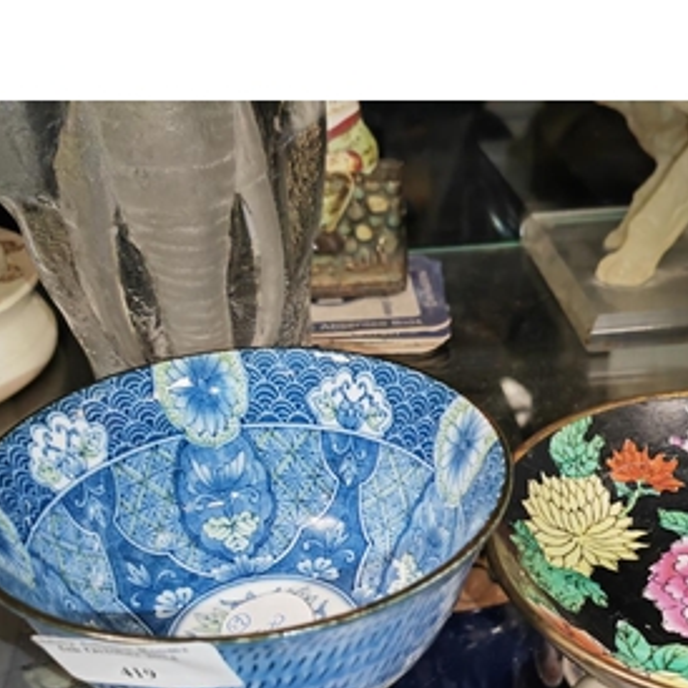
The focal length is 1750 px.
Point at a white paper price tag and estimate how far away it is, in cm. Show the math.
Position in the image: (144, 664)
Edges: (33, 641), (242, 681)
Size in the image = sqrt((242 - 33)^2 + (681 - 641)^2) = 213 px
Physical size ≈ 6.2 cm
Depth = focal length * physical size / size in the image = 1750 * 6.2 / 213 = 50.9 cm
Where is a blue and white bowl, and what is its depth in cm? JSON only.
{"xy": [237, 531], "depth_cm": 63.6}
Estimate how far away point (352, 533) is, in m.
0.634
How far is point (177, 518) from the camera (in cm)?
62.9
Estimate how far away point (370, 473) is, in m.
0.629
